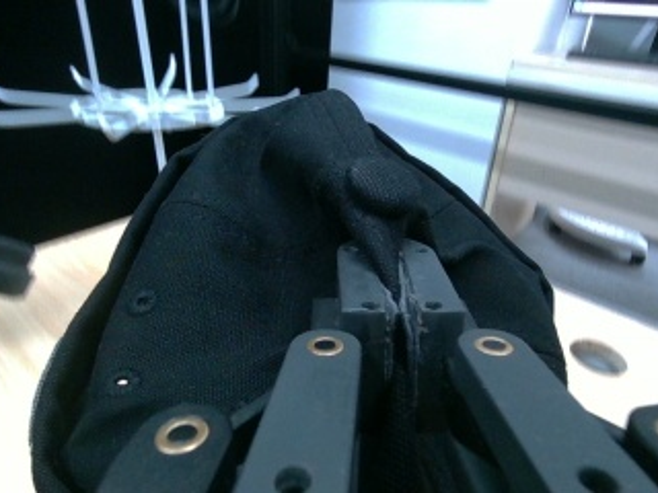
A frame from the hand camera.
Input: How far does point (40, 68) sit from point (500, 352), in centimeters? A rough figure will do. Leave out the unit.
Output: 117
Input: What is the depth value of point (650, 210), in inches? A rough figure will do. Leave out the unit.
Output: 47
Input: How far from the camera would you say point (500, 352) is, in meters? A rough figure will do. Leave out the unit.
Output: 0.07
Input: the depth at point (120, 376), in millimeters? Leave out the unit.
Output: 99
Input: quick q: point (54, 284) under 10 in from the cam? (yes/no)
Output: No
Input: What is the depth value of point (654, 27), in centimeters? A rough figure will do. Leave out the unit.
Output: 139
